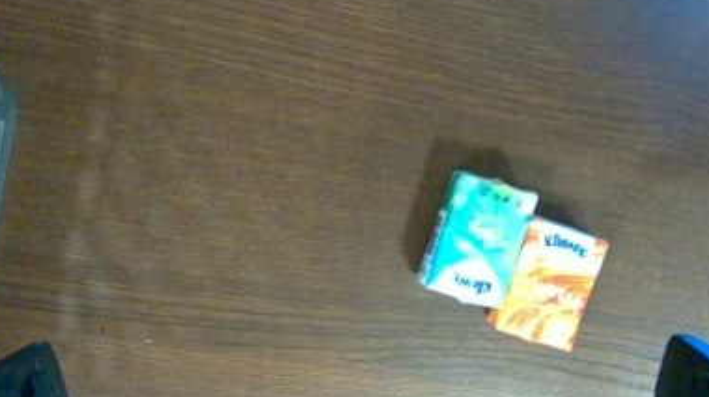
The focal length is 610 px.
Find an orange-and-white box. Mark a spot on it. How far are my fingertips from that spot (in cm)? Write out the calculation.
Where the fingertips would meet: pixel (361, 374), depth ≈ 9.5 cm
Orange-and-white box: pixel (560, 260), depth ≈ 37.4 cm
Forward = object depth - fingertip depth = 37.4 - 9.5 = 27.9 cm
Right of the fingertips ≈ 12.0 cm
Down from the fingertips ≈ 2.8 cm
Total distance = √(forward² + right² + down²) = √(27.9² + 12.0² + 2.8²) = 30.5 cm
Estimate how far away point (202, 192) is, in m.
0.38
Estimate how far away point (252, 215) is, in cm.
38.5
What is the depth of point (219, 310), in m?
0.39
